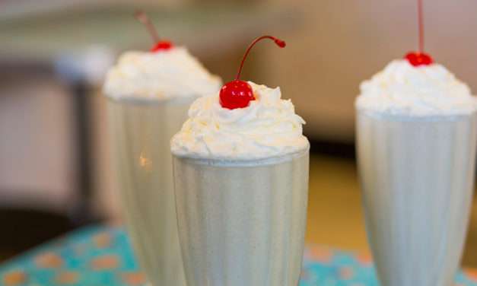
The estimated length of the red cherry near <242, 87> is 2.0 inches.
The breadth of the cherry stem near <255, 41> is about 0.1 inches.
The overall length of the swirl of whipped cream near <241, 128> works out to 3.2 inches.
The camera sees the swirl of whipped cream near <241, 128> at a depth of 29.6 inches.
